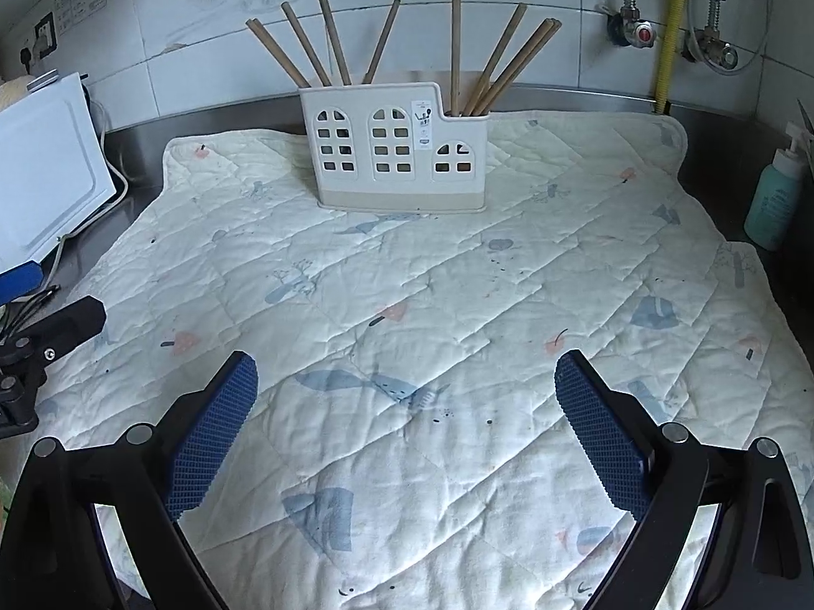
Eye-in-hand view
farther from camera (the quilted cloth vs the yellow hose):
yellow hose
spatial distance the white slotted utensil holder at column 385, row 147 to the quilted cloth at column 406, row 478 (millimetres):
301
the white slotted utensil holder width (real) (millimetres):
186
